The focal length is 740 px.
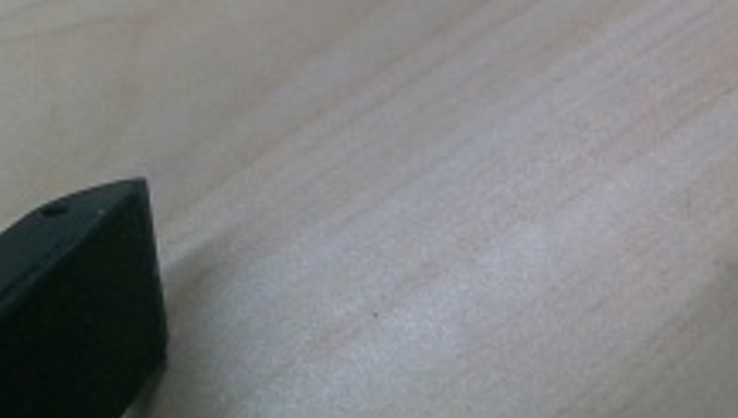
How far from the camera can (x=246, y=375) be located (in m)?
0.110

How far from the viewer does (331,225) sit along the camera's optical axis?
118 mm

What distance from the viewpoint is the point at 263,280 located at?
0.379 ft

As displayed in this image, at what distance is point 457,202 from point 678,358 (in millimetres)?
41

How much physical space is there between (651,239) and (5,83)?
11.3cm

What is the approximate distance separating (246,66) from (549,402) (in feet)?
0.249

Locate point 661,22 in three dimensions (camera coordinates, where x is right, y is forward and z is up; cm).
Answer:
(5.4, 12.9, 3.4)

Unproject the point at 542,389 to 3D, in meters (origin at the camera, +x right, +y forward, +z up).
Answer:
(0.025, 0.106, -0.026)

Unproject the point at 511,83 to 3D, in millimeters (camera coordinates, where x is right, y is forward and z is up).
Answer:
(25, 126, 22)

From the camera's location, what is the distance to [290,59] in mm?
132

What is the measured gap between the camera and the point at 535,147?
121mm

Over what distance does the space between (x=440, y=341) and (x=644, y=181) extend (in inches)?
1.67

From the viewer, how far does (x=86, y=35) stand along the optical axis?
0.137 m

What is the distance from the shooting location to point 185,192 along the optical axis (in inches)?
4.83

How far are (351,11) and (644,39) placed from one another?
0.176 feet

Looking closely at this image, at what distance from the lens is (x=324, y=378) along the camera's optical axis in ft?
0.358

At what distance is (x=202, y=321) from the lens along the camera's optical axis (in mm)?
107
